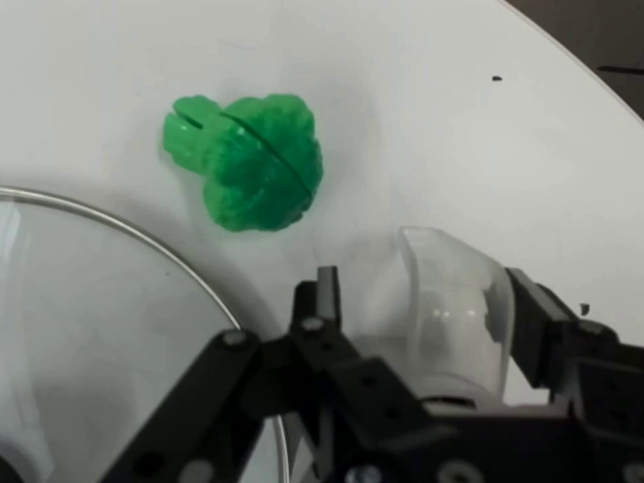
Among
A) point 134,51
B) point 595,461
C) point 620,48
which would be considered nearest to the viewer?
point 595,461

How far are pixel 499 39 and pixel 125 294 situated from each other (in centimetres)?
18.7

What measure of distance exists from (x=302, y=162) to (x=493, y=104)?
0.09 m

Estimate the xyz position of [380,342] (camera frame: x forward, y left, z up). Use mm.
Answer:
(211, -25, -43)

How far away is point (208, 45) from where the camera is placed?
20.2 centimetres

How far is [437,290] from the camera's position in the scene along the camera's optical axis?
0.507 ft

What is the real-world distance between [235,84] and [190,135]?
4.0 centimetres

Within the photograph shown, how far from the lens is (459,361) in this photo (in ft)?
0.47

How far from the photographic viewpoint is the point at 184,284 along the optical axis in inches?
8.07

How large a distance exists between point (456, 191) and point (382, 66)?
0.06m

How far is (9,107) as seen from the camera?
0.20 metres

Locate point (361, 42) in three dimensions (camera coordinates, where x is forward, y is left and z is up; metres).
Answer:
(0.203, -0.016, 0.082)

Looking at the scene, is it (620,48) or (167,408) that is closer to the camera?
(167,408)

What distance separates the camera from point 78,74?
0.20 metres

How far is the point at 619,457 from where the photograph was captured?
0.08m

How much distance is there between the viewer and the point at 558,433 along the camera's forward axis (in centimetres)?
9.2

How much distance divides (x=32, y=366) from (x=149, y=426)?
14.7 centimetres

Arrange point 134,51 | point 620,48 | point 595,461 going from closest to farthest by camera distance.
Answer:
point 595,461 < point 134,51 < point 620,48

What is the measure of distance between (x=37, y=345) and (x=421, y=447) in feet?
0.61

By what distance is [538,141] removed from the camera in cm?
20.6

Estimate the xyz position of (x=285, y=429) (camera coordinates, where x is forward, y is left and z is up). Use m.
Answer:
(0.207, 0.015, -0.079)

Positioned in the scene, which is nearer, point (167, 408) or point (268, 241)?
point (167, 408)

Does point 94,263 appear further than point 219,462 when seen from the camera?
Yes
